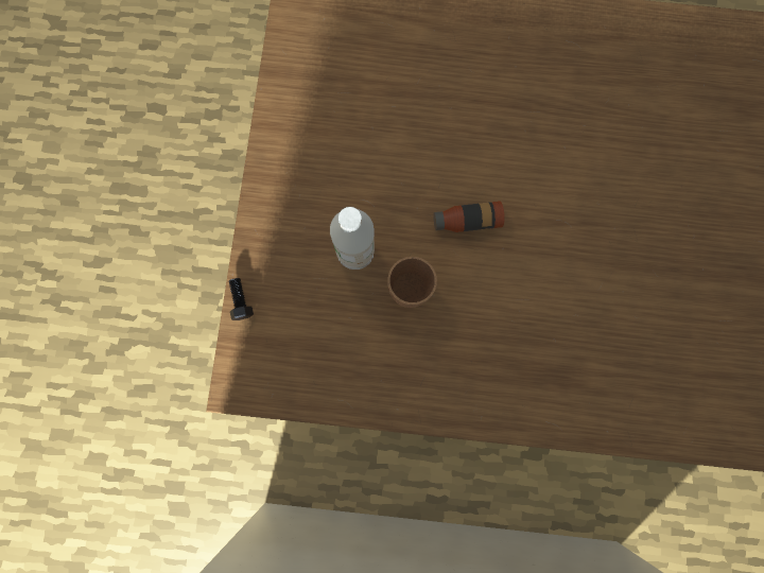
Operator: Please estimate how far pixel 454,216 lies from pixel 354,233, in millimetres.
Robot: 204 millimetres.
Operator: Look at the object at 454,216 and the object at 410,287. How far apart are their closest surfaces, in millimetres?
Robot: 71 millimetres.
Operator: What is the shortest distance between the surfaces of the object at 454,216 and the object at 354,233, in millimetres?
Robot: 103 millimetres.
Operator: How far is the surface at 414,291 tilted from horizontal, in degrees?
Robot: 0 degrees.
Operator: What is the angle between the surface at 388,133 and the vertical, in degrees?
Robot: 90 degrees.
